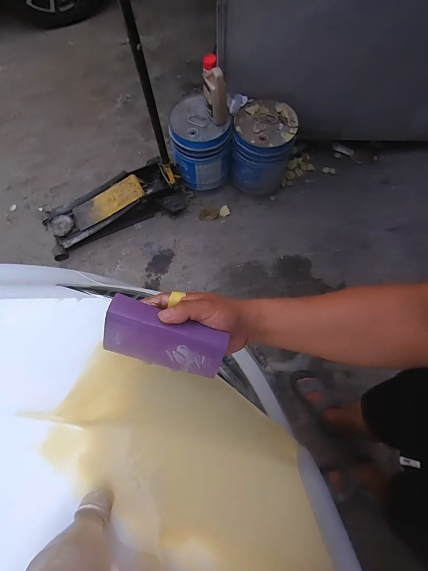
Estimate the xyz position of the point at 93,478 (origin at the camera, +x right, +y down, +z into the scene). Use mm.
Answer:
(-134, 214, 325)

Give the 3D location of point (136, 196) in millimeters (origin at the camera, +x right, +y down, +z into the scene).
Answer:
(-343, -396, 1303)

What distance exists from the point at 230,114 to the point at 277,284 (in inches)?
29.18

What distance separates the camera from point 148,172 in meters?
1.367

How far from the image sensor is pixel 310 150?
1.537 metres

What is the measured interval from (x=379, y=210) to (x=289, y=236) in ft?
1.628

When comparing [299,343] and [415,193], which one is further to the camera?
[415,193]

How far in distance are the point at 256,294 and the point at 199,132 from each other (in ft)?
2.330

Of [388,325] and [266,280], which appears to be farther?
[266,280]

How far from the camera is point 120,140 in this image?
63.11 inches

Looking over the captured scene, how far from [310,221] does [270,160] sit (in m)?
0.403

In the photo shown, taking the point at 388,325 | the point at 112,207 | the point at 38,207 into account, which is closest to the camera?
the point at 388,325

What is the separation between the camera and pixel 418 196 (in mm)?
1474

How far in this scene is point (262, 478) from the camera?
1.243ft

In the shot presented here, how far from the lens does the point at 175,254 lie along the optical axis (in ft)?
4.450

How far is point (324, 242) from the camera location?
1.433 m

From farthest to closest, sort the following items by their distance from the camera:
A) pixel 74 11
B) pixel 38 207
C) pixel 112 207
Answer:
pixel 74 11
pixel 38 207
pixel 112 207

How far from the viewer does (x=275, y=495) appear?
1.226 ft

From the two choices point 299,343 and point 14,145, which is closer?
point 299,343

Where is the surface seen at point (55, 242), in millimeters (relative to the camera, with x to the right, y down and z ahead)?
(-737, -199, 1359)

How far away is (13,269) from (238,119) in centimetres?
105.6

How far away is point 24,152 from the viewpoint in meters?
1.593

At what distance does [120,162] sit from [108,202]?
0.395 m
